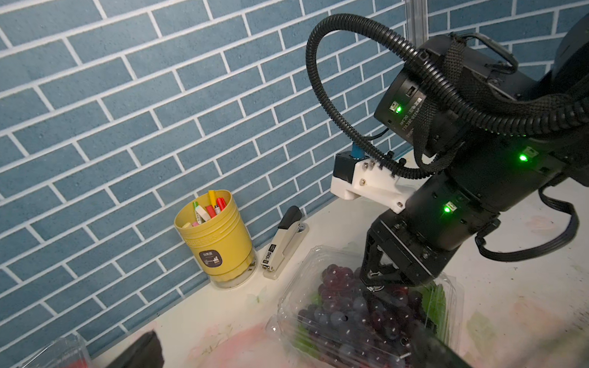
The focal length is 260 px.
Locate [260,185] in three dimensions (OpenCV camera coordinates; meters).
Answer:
(-0.079, 0.005, 0.582)

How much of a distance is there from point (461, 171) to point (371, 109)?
0.53 metres

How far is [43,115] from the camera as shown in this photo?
0.38m

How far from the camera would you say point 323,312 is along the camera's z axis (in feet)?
1.03

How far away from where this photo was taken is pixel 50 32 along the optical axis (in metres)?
0.36

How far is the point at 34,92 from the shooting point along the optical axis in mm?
367

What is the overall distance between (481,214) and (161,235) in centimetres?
51.6

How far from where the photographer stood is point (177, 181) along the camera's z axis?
1.618ft

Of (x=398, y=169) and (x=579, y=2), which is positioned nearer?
(x=398, y=169)

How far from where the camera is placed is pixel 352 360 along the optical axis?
26.3 centimetres

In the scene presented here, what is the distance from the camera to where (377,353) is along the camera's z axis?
0.26 metres

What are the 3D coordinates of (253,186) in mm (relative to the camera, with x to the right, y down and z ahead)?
(-95, 8, 573)

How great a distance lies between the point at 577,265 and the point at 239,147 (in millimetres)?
557

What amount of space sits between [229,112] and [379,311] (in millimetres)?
413

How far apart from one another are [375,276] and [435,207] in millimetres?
97

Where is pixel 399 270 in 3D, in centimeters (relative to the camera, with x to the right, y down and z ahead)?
(10.0, 7.8, 24.8)

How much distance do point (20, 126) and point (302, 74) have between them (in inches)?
19.23

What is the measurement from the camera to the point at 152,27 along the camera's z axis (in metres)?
0.41

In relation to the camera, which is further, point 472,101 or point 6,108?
point 6,108

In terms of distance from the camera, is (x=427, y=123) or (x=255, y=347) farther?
(x=255, y=347)

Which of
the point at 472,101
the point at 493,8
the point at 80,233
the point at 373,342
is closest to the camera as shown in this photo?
the point at 472,101

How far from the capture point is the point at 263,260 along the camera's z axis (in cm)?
49.5

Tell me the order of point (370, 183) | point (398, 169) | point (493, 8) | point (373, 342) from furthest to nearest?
point (493, 8) > point (373, 342) > point (370, 183) > point (398, 169)
